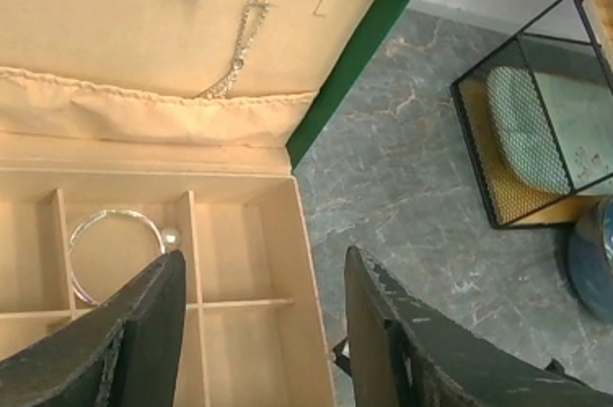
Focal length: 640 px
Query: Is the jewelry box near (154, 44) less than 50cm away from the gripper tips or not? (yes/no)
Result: yes
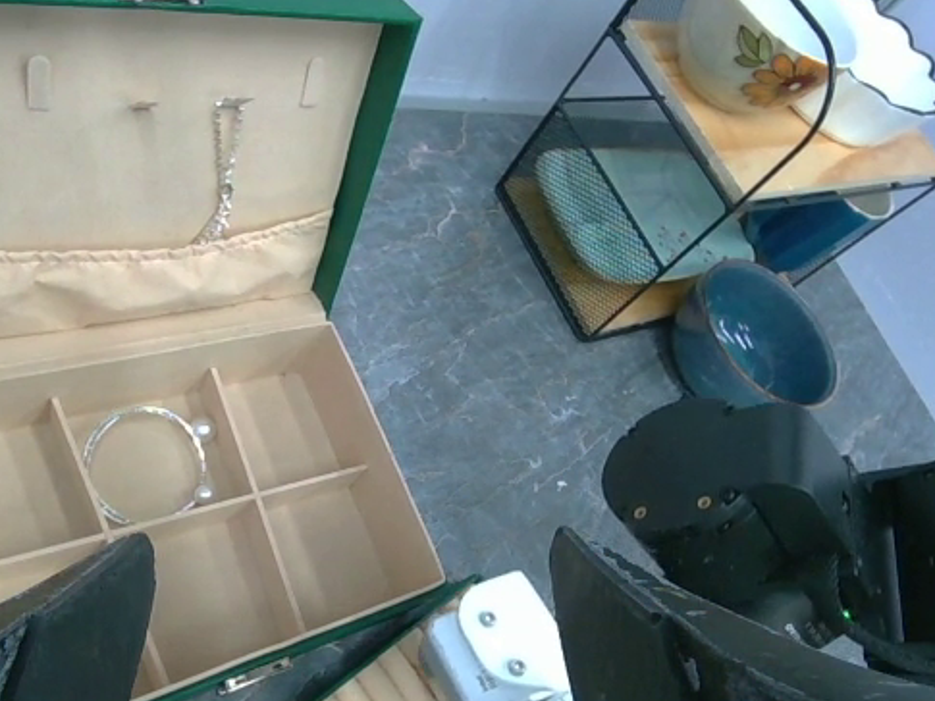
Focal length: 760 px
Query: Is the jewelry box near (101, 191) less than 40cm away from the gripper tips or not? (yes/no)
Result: yes
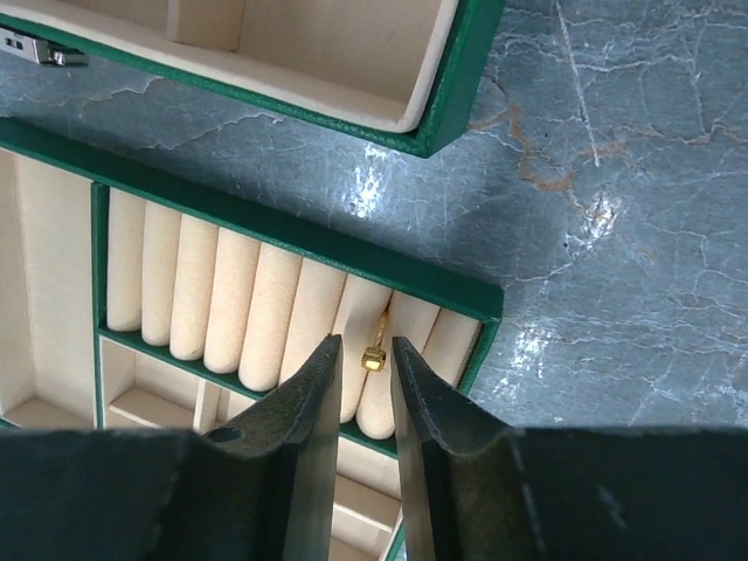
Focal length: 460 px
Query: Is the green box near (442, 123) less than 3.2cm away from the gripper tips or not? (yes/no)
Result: no
